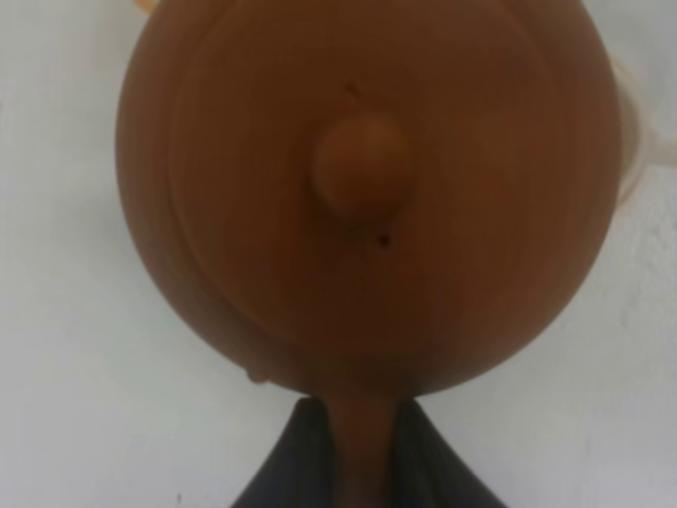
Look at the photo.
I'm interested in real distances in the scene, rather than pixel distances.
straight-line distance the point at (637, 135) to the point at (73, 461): 30.0 cm.
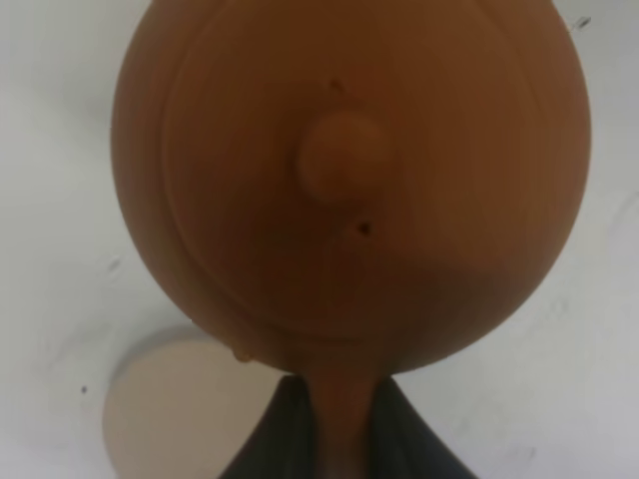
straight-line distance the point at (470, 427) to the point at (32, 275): 21.0 cm.
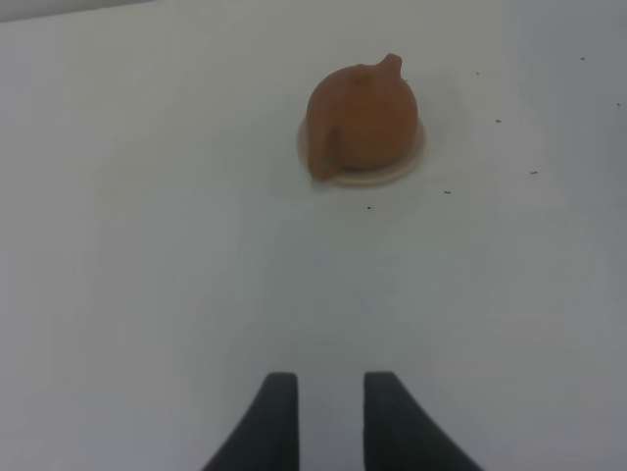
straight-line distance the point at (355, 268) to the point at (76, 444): 21.4 cm.
